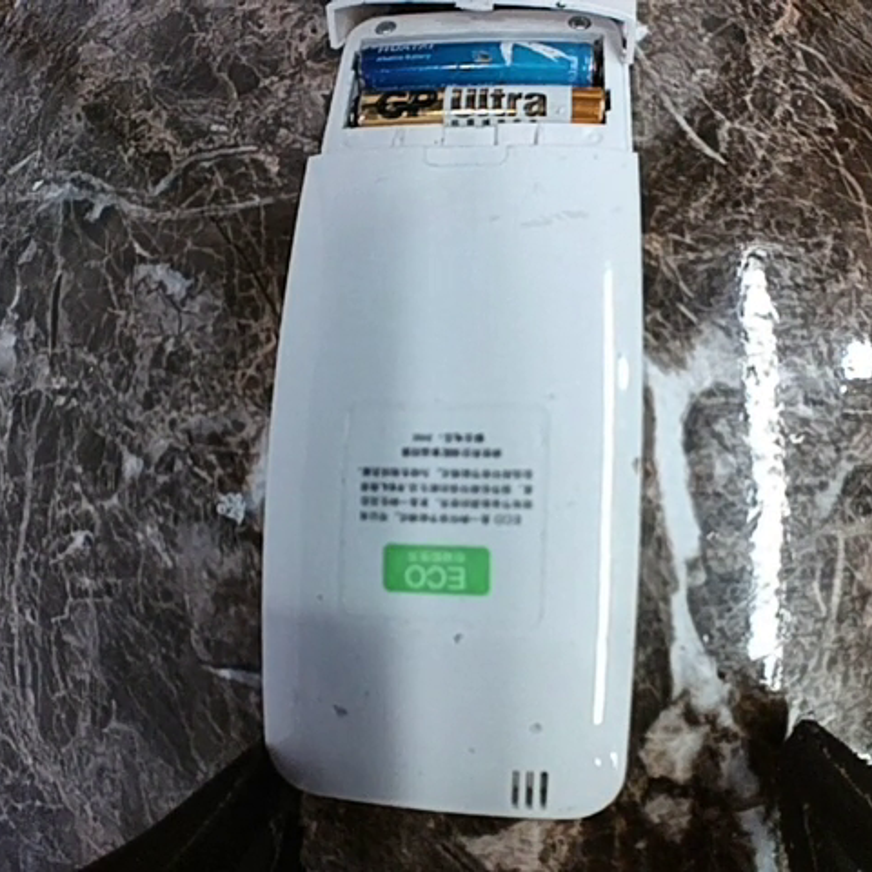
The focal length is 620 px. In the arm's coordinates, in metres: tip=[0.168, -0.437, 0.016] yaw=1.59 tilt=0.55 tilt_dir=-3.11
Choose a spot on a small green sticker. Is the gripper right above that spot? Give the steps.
Small green sticker: at (444, 571)
Going straight down, the gripper lands at: (542, 768)
Offset right in the picture ≈ -0.012 m
Offset up in the picture ≈ 0.035 m
Picture right, in the arm's axes = (cos(yaw), sin(yaw)) = (cos(1.59), sin(1.59)) = (-0.019, 1.000)
Picture up, in the arm's axes = (-sin(yaw), cos(yaw)) = (-1.000, -0.019)
Move = offset right · picture right + offset up · picture up = -0.012 · (-0.019, 1.000) + 0.035 · (-1.000, -0.019) = (-0.035, -0.013) m
Target = tip + move = (0.168, -0.437) + (-0.035, -0.013) = (0.133, -0.450) m
Length of the move = √((-0.035)² + (-0.013)²) = 0.037 m
Lined up (within 0.02 m)? 0.037 ≥ 0.02, so no
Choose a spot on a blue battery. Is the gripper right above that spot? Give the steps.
Blue battery: at (516, 62)
Going straight down, the gripper lands at: (542, 768)
Offset right in the picture ≈ -0.002 m
Offset up in the picture ≈ 0.119 m
Picture right, in the arm's axes = (cos(yaw), sin(yaw)) = (cos(1.59), sin(1.59)) = (-0.019, 1.000)
Picture up, in the arm's axes = (-sin(yaw), cos(yaw)) = (-1.000, -0.019)
Move = offset right · picture right + offset up · picture up = -0.002 · (-0.019, 1.000) + 0.119 · (-1.000, -0.019) = (-0.119, -0.004) m
Target = tip + move = (0.168, -0.437) + (-0.119, -0.004) = (0.049, -0.441) m
Length of the move = √((-0.119)² + (-0.004)²) = 0.119 m
Lined up (within 0.02 m)? 0.119 ≥ 0.02, so no
